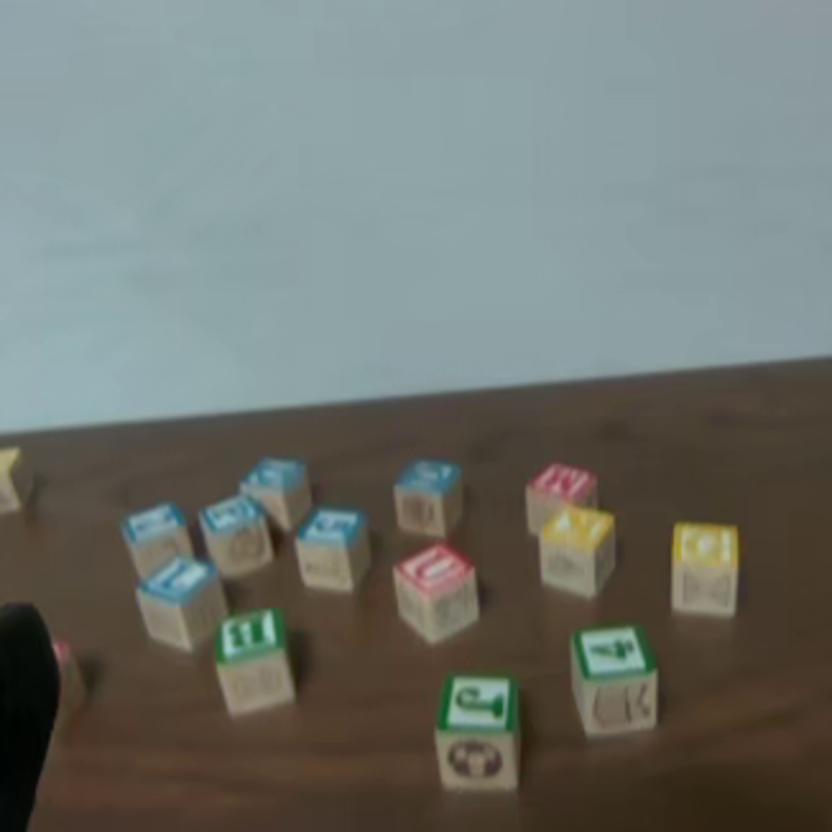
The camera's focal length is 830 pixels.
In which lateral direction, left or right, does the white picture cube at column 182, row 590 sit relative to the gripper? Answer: left
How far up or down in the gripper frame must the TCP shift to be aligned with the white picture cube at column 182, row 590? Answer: down: 19.6 centimeters
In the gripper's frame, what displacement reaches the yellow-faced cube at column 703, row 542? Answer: right: 12.0 centimeters, down: 17.4 centimeters, forward: 26.2 centimeters
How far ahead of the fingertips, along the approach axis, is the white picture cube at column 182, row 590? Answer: 25.0 centimeters
